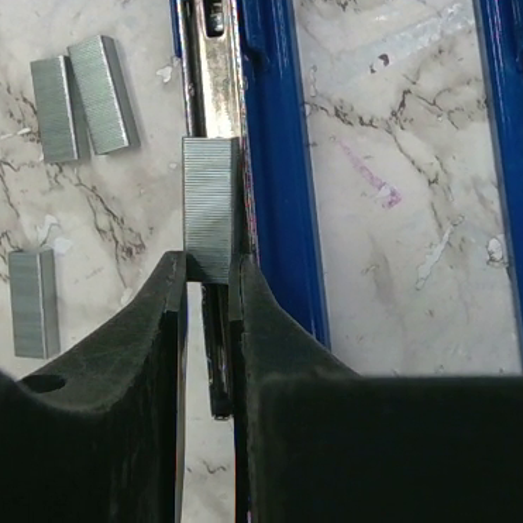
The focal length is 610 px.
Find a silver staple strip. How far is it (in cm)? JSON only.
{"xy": [210, 152], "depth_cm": 14.8}
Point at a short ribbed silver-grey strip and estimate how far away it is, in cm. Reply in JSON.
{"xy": [95, 54], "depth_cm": 18.7}
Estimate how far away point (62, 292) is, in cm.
20.5
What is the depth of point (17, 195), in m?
0.207
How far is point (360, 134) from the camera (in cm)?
17.5
